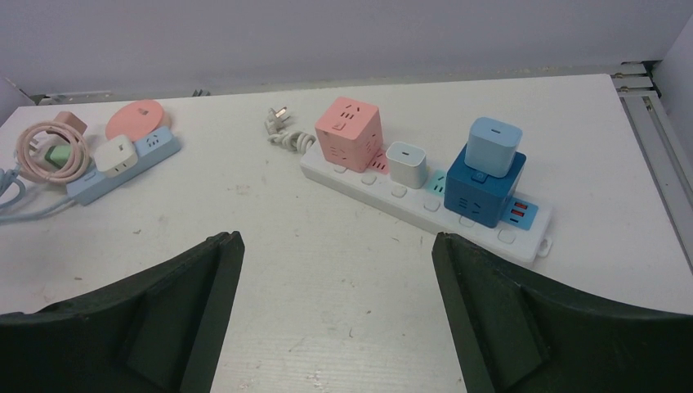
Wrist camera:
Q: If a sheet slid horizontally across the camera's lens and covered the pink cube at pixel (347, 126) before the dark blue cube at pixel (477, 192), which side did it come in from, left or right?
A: left
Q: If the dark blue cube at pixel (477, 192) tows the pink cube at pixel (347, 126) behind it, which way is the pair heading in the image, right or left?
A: right
